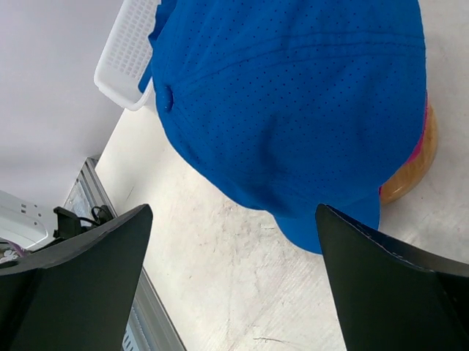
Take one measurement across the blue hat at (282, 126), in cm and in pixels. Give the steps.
Physical size ~ 15.0 cm
Edges: (163, 126), (422, 126)
Apparent size = 422 - 163 = 259 px
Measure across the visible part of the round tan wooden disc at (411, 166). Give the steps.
Physical size ~ 8.4 cm
Edges: (392, 201), (437, 122)
Apparent size = sqrt((437 - 392)**2 + (201 - 122)**2) = 91 px
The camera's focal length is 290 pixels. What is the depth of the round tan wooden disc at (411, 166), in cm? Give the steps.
Distance = focal length * physical size / apparent size = 290 * 8.4 / 91 = 26.8 cm
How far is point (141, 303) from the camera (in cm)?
51.0
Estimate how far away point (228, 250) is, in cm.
41.2
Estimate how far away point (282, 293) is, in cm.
34.4
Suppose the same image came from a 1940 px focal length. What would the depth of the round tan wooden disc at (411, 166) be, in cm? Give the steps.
Distance = focal length * physical size / apparent size = 1940 * 8.4 / 91 = 179.1 cm
